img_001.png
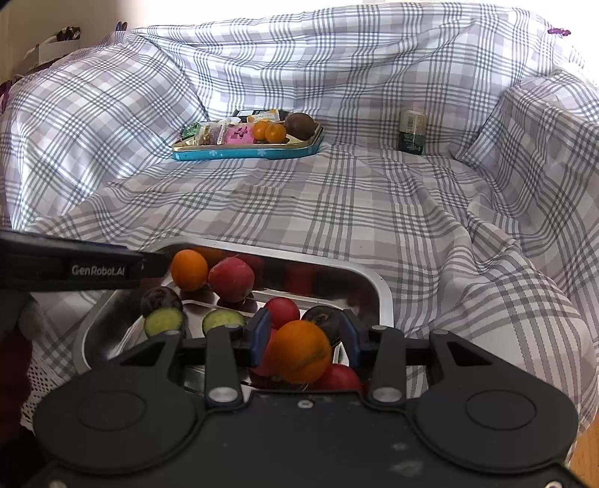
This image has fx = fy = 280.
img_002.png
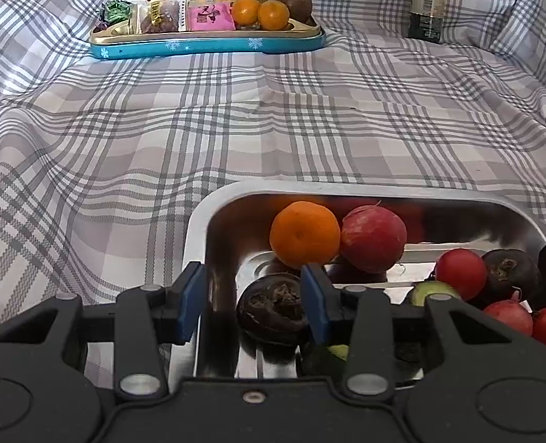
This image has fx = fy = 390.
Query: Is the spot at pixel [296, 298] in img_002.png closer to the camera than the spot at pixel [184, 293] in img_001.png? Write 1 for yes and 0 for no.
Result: 1
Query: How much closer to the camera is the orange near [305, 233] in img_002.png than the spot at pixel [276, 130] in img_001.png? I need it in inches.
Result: 9.5 inches
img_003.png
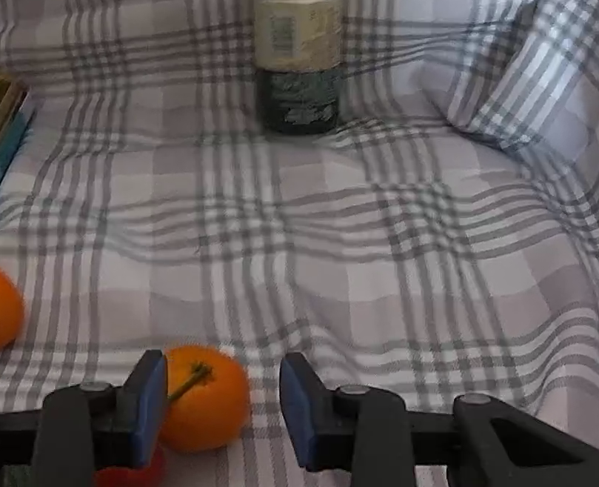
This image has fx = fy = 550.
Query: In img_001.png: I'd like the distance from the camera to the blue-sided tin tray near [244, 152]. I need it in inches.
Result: 19.0 inches
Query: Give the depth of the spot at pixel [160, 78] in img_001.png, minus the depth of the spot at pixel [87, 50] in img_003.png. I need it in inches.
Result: 6.1 inches
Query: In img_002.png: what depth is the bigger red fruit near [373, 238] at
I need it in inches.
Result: 8.7 inches
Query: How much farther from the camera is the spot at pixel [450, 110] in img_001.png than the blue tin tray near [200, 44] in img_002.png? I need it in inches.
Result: 2.6 inches
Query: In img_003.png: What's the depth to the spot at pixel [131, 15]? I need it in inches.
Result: 14.0 inches
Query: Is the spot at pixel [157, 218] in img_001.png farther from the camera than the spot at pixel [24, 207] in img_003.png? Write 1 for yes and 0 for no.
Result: 1
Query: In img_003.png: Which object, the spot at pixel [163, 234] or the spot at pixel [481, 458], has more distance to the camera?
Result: The spot at pixel [163, 234]
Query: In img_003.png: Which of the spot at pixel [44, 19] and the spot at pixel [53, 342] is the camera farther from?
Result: The spot at pixel [44, 19]
